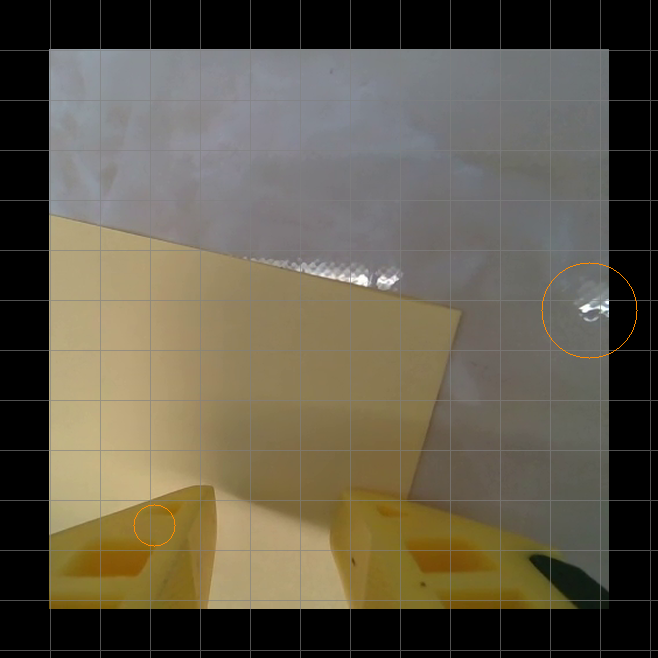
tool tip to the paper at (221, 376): 29 millimetres
